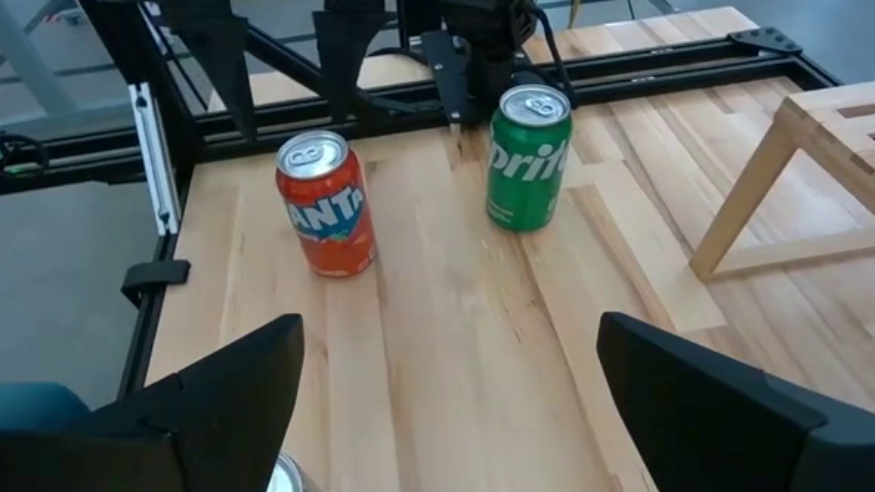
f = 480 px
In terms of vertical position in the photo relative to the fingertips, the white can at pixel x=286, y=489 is further down.
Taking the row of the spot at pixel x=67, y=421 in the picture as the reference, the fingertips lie above it.
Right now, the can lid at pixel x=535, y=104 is 31.1cm from the gripper tips.
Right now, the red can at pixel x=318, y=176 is 26.1cm from the gripper tips.
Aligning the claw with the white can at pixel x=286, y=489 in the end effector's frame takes 6.3cm to the left and 10.9cm down.
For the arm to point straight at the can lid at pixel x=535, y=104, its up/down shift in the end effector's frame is 3.0cm up.
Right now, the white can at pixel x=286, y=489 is 13.8cm from the gripper tips.
